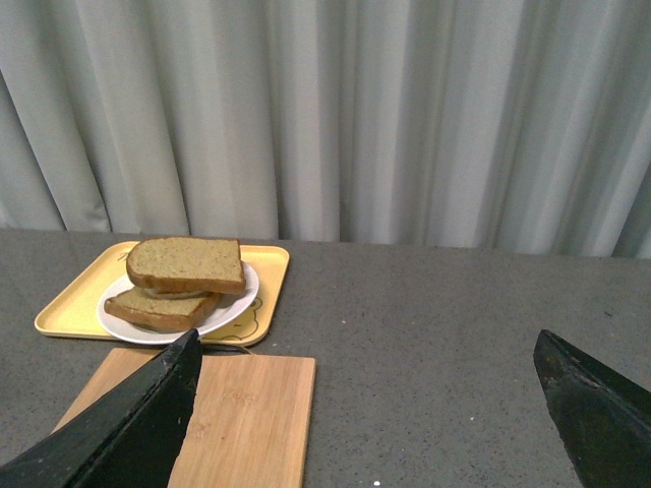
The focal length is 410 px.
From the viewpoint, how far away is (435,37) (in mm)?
580

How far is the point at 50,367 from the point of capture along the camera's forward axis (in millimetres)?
468

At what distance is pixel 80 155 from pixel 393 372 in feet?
2.042

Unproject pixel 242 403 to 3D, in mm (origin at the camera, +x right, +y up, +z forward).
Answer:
(-84, -155, 404)

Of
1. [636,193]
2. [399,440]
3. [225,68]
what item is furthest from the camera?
[636,193]

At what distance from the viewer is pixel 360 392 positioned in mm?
433

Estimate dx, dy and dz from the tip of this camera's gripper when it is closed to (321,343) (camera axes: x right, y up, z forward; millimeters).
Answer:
(-13, -93, 398)

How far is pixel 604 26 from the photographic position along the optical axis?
0.521 meters

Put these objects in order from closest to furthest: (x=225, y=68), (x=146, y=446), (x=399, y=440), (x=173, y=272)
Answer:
(x=146, y=446) → (x=399, y=440) → (x=173, y=272) → (x=225, y=68)

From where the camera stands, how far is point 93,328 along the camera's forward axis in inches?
20.58

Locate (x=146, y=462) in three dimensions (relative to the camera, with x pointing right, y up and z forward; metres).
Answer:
(-0.034, -0.040, 0.076)

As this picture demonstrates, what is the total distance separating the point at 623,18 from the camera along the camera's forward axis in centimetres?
52.1

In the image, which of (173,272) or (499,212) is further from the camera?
(499,212)

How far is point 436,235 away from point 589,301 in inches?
10.19

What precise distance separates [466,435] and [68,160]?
2.348 feet

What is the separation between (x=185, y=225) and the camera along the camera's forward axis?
0.744 metres

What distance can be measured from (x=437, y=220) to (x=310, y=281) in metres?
0.265

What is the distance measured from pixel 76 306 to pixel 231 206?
27.8 cm

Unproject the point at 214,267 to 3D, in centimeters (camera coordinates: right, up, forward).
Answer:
(-13.9, -2.3, 50.2)

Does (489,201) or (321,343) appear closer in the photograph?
(321,343)

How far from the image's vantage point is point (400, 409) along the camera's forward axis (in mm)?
414

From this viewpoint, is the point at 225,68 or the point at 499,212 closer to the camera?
the point at 225,68

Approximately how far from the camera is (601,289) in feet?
1.961

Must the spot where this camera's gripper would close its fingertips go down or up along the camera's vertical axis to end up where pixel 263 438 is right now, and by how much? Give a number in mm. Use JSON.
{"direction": "down", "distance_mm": 150}

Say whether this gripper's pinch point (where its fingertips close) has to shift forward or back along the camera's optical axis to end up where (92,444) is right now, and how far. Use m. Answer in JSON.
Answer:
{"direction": "back", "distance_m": 0.037}

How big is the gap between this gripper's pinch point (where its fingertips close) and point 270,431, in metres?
0.315

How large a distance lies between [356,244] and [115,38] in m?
0.475
